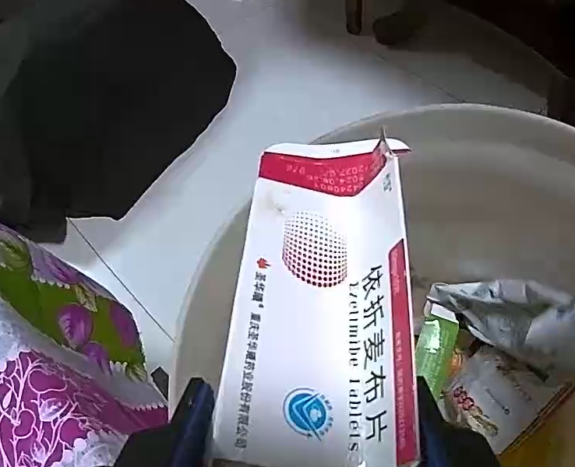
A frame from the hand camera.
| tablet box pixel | column 325, row 312 |
